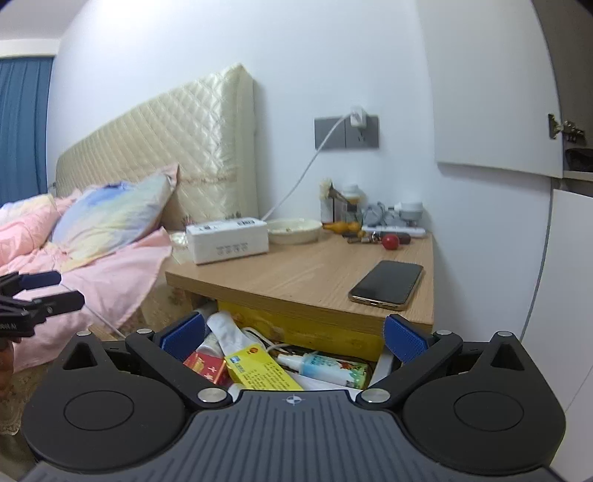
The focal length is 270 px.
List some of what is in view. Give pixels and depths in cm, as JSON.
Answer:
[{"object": "phone", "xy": [387, 284], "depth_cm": 33.7}, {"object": "drawer", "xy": [386, 364], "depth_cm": 30.3}]

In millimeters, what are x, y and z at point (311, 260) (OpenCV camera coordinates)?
(31, 20, 461)

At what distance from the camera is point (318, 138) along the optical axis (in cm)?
71.2

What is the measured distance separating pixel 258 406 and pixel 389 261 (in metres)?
0.395

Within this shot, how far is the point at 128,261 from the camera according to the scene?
517 mm

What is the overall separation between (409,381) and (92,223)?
865 millimetres

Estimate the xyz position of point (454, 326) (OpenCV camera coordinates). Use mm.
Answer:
(456, 220, 671)

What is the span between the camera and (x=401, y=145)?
0.621 metres

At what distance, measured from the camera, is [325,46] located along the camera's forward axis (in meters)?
0.620

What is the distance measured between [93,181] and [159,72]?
61.5 cm

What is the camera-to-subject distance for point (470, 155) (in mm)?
529

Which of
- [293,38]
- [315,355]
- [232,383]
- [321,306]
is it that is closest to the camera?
[321,306]

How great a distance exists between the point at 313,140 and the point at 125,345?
73.3 cm

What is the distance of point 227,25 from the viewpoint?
28.08 inches

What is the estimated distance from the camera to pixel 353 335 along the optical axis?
374mm

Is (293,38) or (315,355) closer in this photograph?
(315,355)

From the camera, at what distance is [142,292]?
0.479 meters

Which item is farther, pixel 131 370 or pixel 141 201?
pixel 141 201
